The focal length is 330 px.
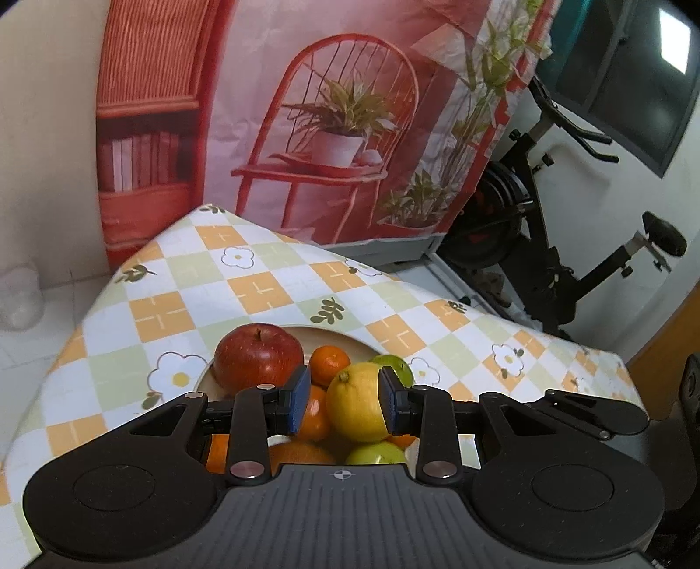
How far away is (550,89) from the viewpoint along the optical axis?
3.972 ft

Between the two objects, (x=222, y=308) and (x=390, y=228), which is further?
(x=390, y=228)

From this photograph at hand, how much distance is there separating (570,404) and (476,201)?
1.272 meters

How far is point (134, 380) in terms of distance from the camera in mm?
222

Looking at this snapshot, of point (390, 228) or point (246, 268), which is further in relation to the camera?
point (390, 228)

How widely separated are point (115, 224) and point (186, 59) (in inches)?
13.23

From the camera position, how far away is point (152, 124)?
0.433 m

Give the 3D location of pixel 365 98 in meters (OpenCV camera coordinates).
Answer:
(0.052, -0.456, 0.655)

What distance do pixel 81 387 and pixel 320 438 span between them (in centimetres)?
20.0

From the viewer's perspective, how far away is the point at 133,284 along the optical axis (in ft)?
0.948

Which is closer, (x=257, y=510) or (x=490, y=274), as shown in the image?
(x=257, y=510)

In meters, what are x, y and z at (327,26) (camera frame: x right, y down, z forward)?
(-0.031, -0.518, 0.471)

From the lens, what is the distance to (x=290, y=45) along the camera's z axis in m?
0.470

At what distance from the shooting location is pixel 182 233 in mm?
372

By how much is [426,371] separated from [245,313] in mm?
199

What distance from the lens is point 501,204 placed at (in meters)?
1.189

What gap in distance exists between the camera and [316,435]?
22.0cm

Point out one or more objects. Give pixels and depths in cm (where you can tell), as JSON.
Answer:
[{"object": "black exercise bike", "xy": [547, 245], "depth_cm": 108.5}, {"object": "large printed fabric backdrop", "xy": [333, 118], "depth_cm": 65.6}, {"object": "lemon", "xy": [357, 403], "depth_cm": 19.8}, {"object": "dark-framed window", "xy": [630, 75]}]
